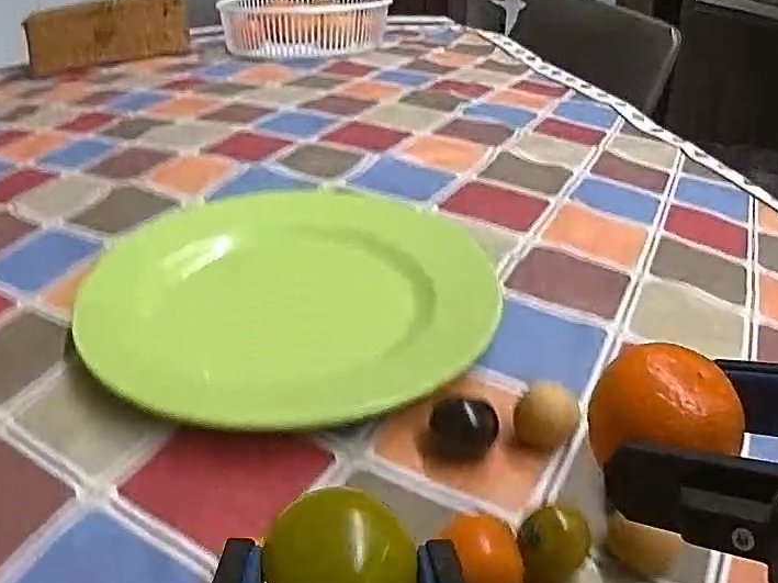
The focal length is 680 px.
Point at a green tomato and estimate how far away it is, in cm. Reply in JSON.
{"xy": [336, 560], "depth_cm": 11.0}
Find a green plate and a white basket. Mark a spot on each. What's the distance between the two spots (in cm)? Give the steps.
Green plate: at (281, 307), depth ≈ 35.2 cm
White basket: at (281, 20), depth ≈ 83.8 cm
Gap across the image ≈ 47.0 cm
Depth gap = 83.8 − 35.2 = 48.6 cm
Distance = √(gap across the image² + depth gap²) = √(47.0² + 48.6²) = 67.6 cm
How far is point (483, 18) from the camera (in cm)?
209.9
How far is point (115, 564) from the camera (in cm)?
23.3
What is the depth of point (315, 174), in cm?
50.7
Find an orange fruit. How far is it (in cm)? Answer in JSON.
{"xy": [672, 396], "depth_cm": 13.9}
